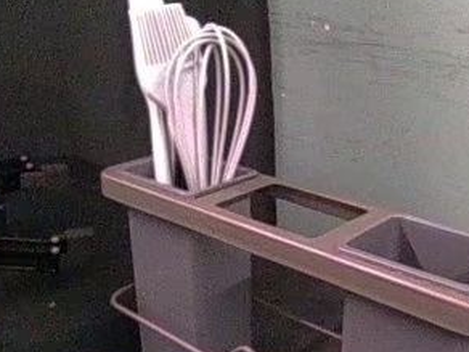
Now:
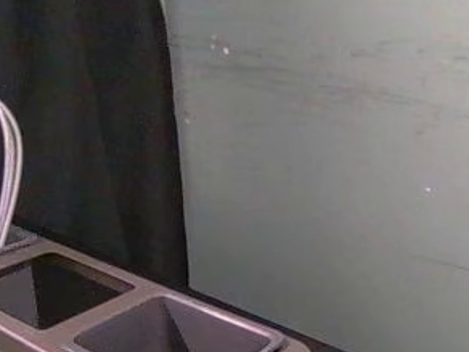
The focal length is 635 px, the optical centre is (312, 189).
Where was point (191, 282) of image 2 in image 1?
hidden
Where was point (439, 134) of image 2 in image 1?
out of view
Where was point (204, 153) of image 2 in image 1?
[298, 126]
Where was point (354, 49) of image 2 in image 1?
[458, 25]
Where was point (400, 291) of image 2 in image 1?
out of view
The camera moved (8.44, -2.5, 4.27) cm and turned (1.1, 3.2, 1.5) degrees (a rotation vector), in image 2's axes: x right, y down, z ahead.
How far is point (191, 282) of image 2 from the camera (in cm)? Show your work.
Match in image 1: hidden, so can't triangulate
Estimated depth ≈ 106.3 cm
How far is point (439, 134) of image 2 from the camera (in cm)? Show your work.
Match in image 1: out of view, so can't triangulate
Estimated depth ≈ 73.1 cm
